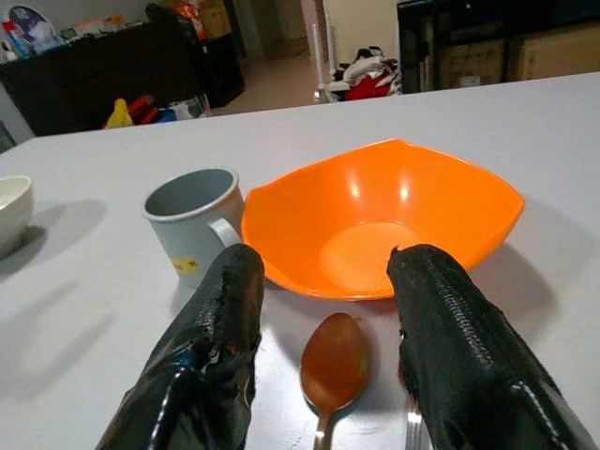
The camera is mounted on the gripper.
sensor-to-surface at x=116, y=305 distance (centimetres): 33.6
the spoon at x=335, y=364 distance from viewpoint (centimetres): 23.2
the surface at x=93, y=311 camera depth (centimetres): 33.7
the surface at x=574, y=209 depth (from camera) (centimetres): 31.4
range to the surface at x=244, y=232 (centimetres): 27.9
